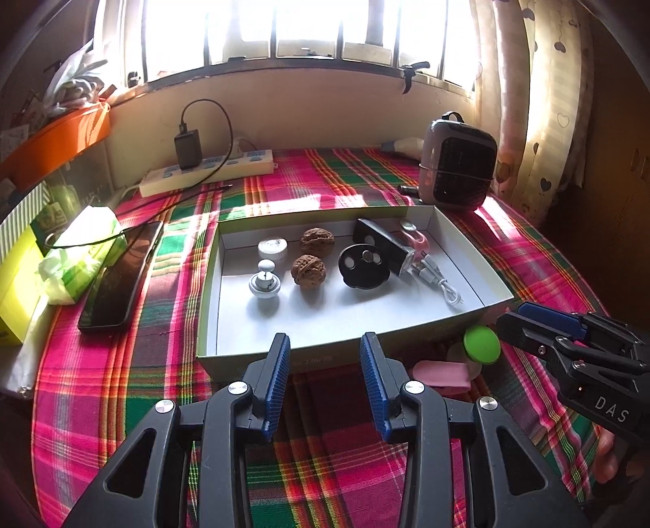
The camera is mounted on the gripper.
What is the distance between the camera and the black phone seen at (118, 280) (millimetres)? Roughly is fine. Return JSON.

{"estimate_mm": 202}

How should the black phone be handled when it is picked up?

It should be gripped gently by its edges, without pressing hard on the screen.

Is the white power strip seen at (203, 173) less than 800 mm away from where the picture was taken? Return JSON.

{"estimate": true}

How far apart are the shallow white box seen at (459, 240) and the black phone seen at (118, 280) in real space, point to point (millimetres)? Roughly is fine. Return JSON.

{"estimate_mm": 368}

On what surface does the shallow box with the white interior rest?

The shallow box rests on a table covered with a plaid cloth.

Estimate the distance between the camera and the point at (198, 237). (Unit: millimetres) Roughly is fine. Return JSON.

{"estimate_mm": 264}

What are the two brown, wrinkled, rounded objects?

Walnuts

